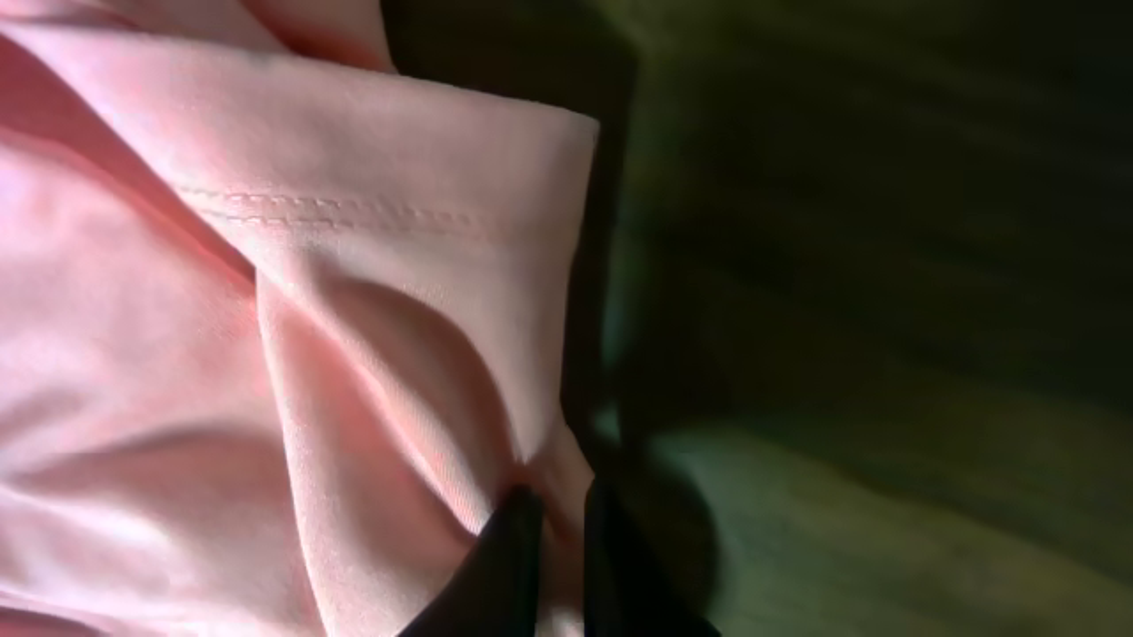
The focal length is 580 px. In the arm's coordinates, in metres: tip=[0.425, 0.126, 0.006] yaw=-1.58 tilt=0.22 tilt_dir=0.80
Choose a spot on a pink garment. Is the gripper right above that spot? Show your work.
Pink garment: pixel (289, 218)
Spot straight below the gripper: (565, 508)
Error right in the image: about -0.045 m
Error up in the image: about 0.050 m
Image right, in the arm's axes = (cos(yaw), sin(yaw)) = (cos(-1.58), sin(-1.58)) = (-0.009, -1.000)
Image up, in the arm's axes = (-sin(yaw), cos(yaw)) = (1.000, -0.009)
Move = error right * image right + error up * image up = -0.045 * (-0.009, -1.000) + 0.050 * (1.000, -0.009) = (0.050, 0.045) m
Target = tip + move = (0.425, 0.126) + (0.050, 0.045) = (0.475, 0.171) m
Length of the move = sqrt(0.050^2 + 0.045^2) = 0.067 m
Lined up (within 0.02 m)? 0.067 >= 0.02, so no
